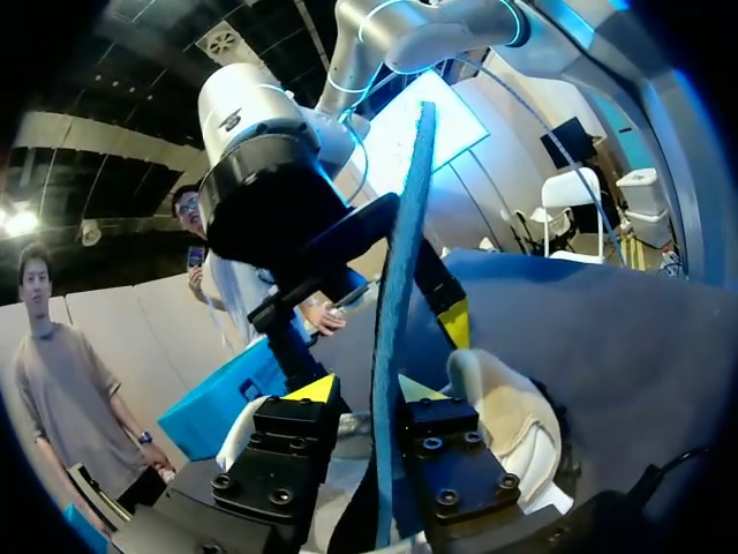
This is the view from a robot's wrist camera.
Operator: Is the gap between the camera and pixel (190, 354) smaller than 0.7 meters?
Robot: No
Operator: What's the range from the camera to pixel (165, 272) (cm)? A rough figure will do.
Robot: Roughly 392 centimeters.
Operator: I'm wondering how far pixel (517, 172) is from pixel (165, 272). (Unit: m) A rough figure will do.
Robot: approx 6.17 meters
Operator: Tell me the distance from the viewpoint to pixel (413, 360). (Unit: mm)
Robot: 363 millimeters from the camera.
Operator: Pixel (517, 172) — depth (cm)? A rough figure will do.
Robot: I'd say 177 centimeters.
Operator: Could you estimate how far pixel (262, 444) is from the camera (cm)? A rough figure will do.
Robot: Roughly 6 centimeters from the viewpoint.
